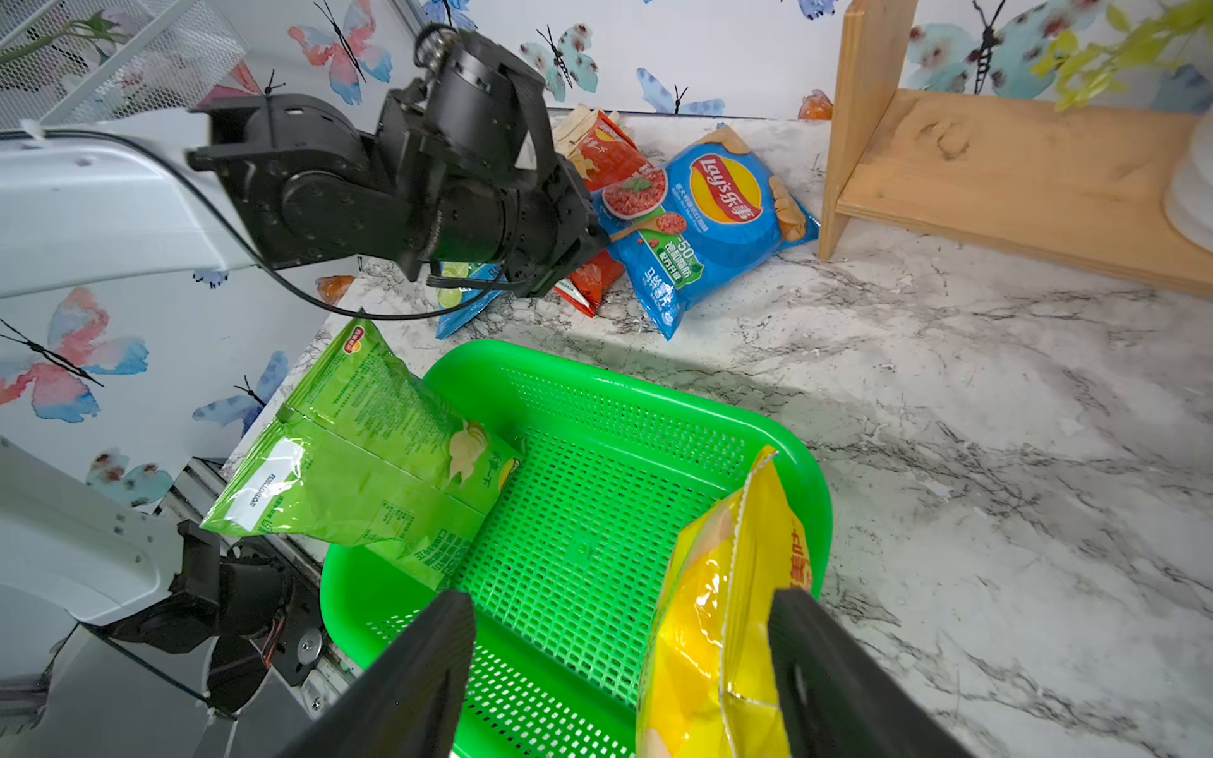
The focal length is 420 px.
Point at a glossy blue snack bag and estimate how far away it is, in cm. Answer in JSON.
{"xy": [718, 214], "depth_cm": 41.8}
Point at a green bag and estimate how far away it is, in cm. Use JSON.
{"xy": [368, 464], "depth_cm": 32.1}
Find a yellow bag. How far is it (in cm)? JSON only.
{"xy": [709, 698], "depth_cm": 16.6}
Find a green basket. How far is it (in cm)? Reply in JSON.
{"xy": [633, 453], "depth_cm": 41.7}
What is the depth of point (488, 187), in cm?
25.5
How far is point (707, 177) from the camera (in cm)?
43.0
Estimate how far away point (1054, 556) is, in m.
0.30
